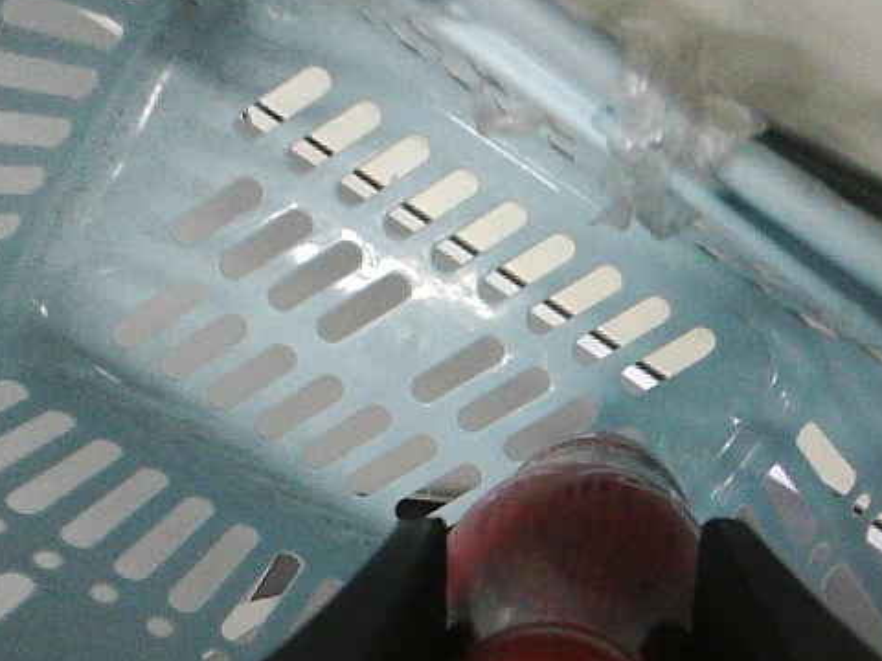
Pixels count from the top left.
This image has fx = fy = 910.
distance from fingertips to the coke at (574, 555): 0.006 m
